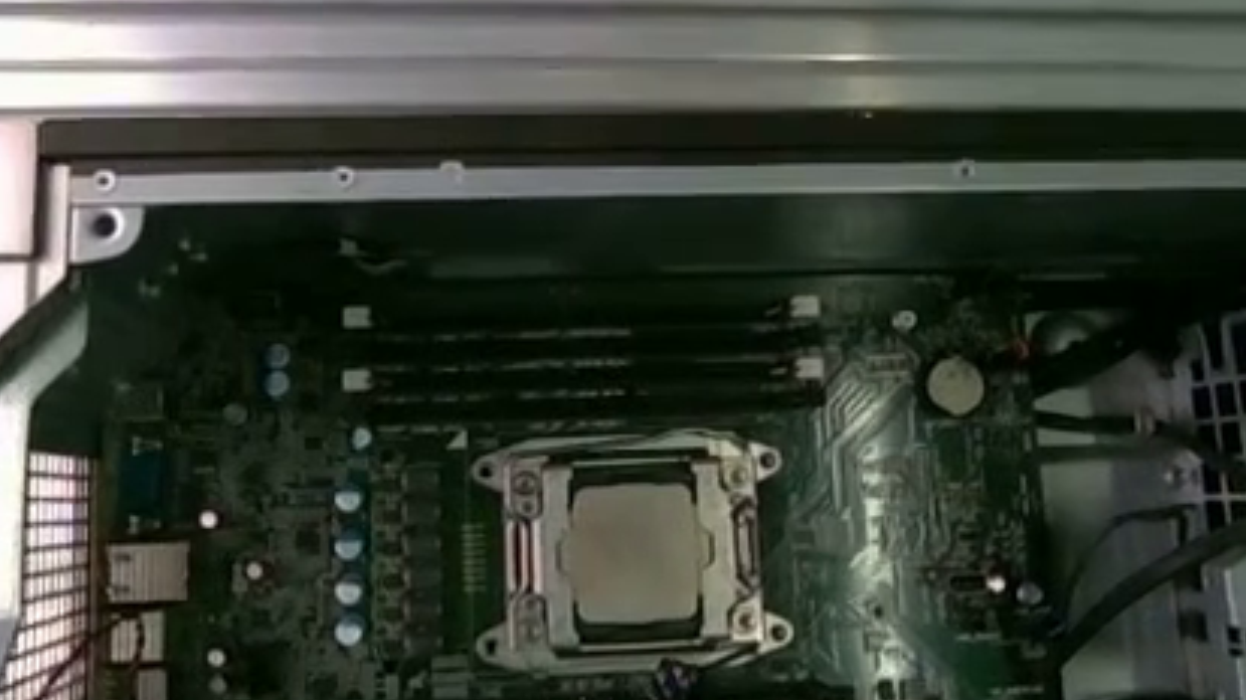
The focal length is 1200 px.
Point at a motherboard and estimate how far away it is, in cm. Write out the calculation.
Pixel: (420, 511)
Edge pixels: (99, 574), (1041, 557)
Size in pixels = sqrt((1041 - 99)**2 + (574 - 557)**2) = 942 px
True size ~ 30.6 cm
Depth = focal length * true size / size in pixels = 1200 * 30.6 / 942 = 39.0 cm
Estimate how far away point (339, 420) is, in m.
0.395
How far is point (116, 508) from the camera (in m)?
0.368
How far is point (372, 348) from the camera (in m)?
0.396
